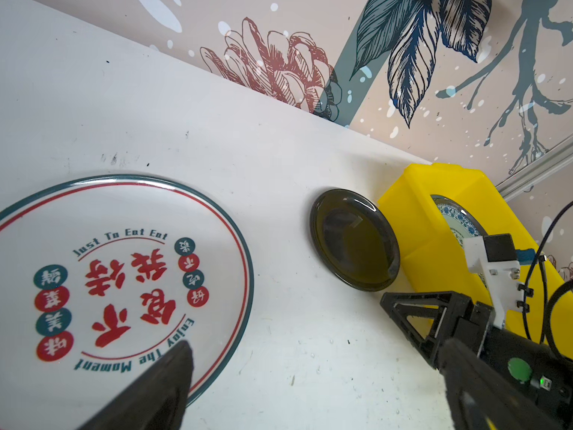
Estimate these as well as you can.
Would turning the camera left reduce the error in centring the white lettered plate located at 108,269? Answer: yes
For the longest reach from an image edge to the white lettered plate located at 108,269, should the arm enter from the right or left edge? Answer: right
